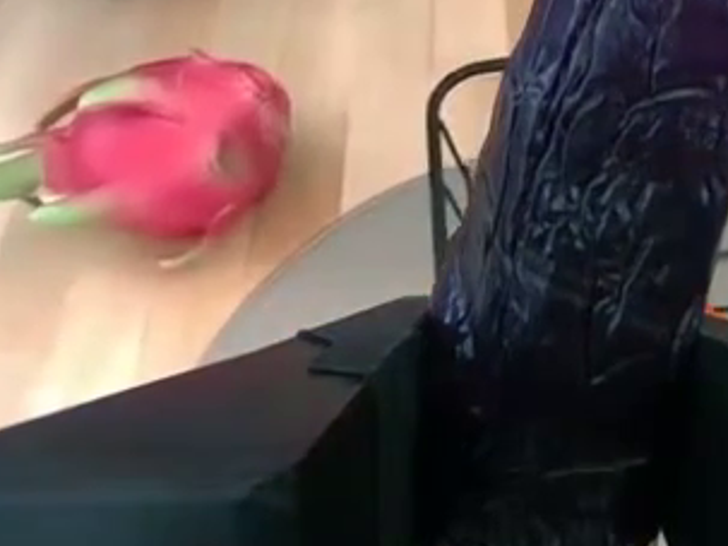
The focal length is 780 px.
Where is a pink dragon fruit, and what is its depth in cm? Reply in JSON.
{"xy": [154, 152], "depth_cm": 37.7}
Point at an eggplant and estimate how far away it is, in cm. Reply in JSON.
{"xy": [575, 270], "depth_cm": 8.4}
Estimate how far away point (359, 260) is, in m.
0.419
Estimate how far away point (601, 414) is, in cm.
8.8
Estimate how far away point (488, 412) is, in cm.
8.9
